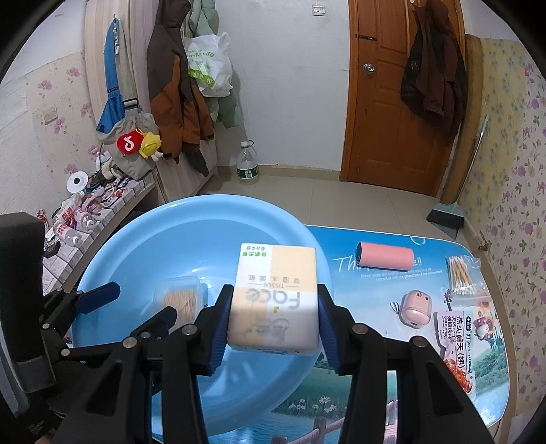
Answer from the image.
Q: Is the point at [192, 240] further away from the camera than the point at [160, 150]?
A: no
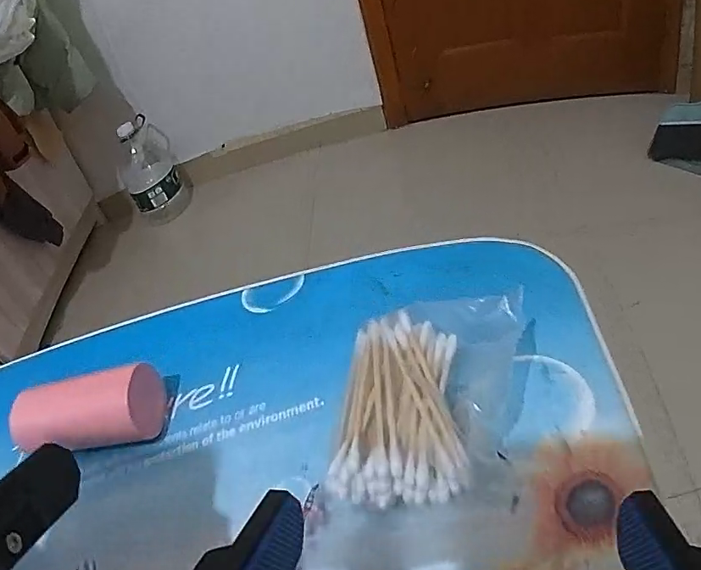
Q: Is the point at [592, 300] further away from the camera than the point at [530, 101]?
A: no
